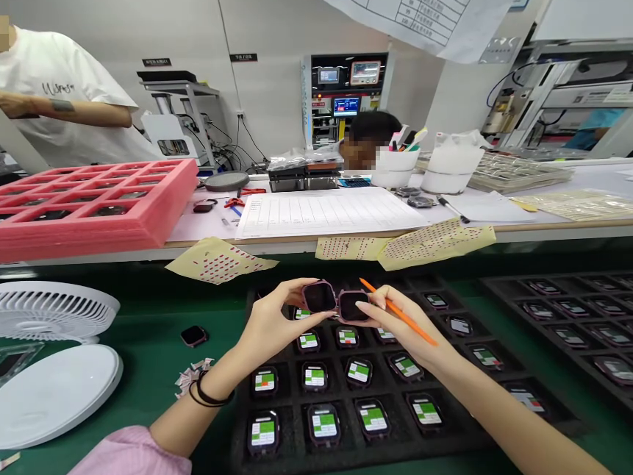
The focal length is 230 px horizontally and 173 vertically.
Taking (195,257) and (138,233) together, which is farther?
(195,257)

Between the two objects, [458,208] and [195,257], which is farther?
[458,208]

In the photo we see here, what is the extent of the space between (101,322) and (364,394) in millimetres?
427

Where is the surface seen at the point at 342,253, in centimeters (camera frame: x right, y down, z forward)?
(4.2, 3.7, 40.1)

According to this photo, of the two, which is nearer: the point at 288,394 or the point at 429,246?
the point at 288,394

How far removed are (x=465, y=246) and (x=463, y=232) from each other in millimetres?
44

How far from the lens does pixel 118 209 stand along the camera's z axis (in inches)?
11.91

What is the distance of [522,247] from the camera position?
1.370 metres

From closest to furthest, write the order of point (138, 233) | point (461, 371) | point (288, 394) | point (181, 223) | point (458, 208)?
1. point (461, 371)
2. point (138, 233)
3. point (288, 394)
4. point (181, 223)
5. point (458, 208)

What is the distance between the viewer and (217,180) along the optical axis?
0.582 m

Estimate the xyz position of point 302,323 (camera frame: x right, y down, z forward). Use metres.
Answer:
(-0.017, 0.130, 0.262)

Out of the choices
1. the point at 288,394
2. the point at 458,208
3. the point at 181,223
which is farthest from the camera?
the point at 458,208

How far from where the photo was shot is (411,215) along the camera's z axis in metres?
0.412

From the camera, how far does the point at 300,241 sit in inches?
14.48

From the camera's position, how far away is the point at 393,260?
0.431 m

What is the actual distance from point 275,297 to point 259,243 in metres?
0.136

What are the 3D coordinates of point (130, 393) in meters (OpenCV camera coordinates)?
(-0.295, 0.329, 0.335)

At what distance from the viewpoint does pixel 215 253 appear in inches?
14.81

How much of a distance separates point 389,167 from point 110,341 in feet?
2.425

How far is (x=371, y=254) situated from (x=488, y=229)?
0.185 metres

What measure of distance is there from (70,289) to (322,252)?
0.380 metres

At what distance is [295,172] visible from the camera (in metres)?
0.532

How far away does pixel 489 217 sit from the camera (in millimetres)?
416
